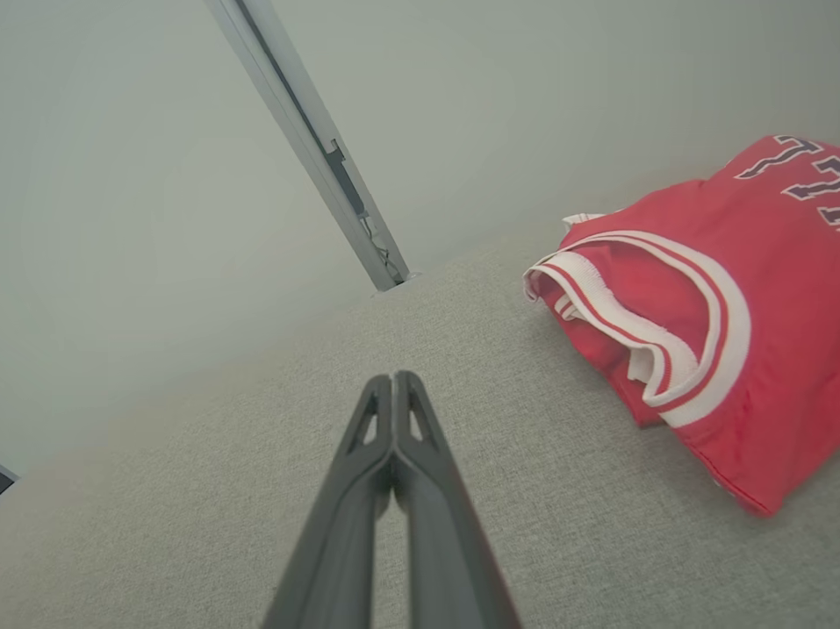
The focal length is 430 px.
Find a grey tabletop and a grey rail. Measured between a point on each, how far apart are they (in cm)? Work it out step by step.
Grey tabletop: at (553, 501), depth ≈ 21.6 cm
Grey rail: at (310, 138), depth ≈ 68.5 cm
Offset in the image plane ≈ 45.7 cm
Depth offset = 68.5 − 21.6 = 46.9 cm
Total distance = √(offset in the image plane² + depth offset²) = √(45.7² + 46.9²) = 65.5 cm
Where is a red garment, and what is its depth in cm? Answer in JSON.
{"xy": [775, 287], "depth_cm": 19.0}
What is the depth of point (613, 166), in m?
0.71
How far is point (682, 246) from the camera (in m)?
0.23
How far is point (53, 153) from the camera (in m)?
0.67
